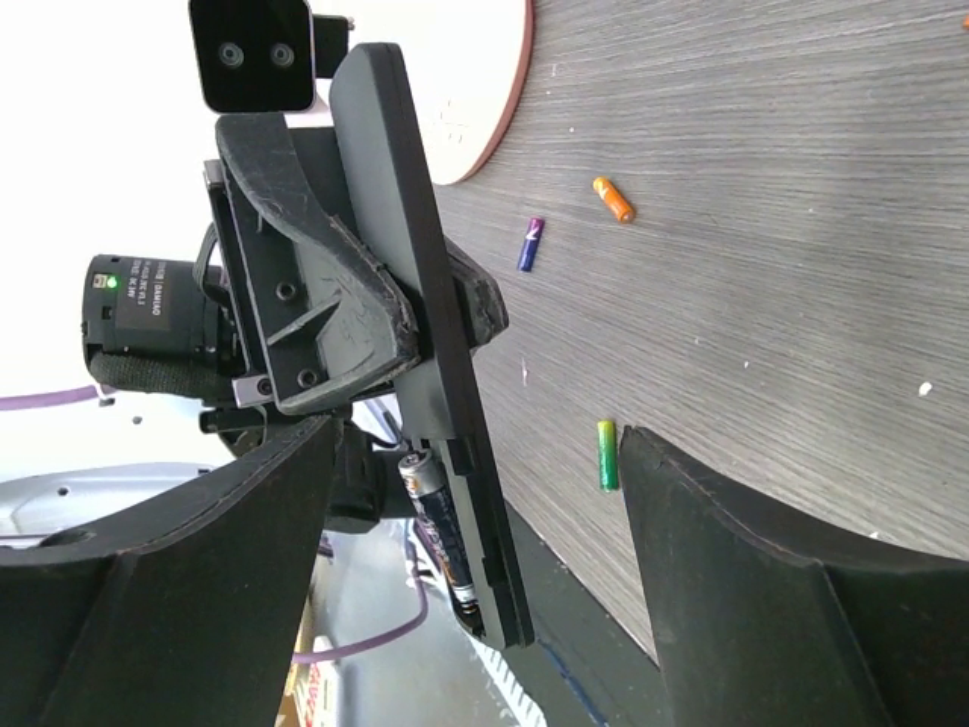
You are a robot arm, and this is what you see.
How far forward is the orange battery at (603, 188), measured from the fingertips along where the gripper points?
A: 41.5 cm
B: 25.6 cm
B: 25.6 cm

Work out how far left or right the orange battery at (603, 188) is from the claw.
A: right 7.8 cm
B: left 7.8 cm
A: right 7.8 cm

Say whether the arm needs to shift left or right to align with the small green cylinder battery at (607, 427).
A: left
B: right
B: right

i need the depth for the small green cylinder battery at (607, 427)
A: 36.8 cm
B: 62.2 cm
A: 36.8 cm

